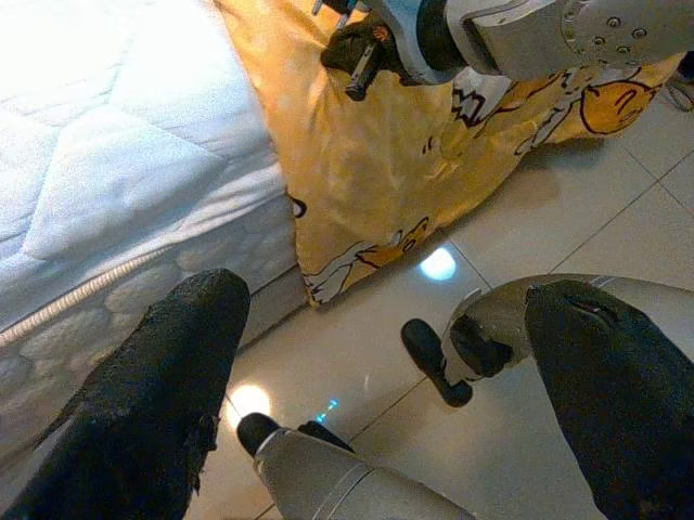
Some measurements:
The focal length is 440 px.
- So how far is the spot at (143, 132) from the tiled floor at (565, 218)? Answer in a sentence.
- Measured in 3D, the distance from the spot at (143, 132) to the tiled floor at (565, 218) is 0.882 m.
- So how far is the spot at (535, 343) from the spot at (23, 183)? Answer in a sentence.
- Measured in 3D, the distance from the spot at (535, 343) to the spot at (23, 183) is 0.317 m.
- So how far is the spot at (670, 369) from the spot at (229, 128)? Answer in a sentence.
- Measured in 3D, the distance from the spot at (670, 369) to the spot at (229, 128) is 0.320 m.
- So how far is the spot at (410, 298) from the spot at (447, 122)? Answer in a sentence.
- Measured in 3D, the distance from the spot at (410, 298) to the spot at (447, 122) is 0.452 m.
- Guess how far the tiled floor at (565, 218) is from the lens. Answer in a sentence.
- The photo places the tiled floor at (565, 218) at a depth of 0.944 m.
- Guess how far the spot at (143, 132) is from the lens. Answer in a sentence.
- The range from the camera to the spot at (143, 132) is 0.304 m.
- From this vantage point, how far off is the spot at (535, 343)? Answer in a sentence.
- The camera is separated from the spot at (535, 343) by 0.098 m.
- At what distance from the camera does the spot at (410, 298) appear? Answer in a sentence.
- The spot at (410, 298) sits 0.857 m from the camera.
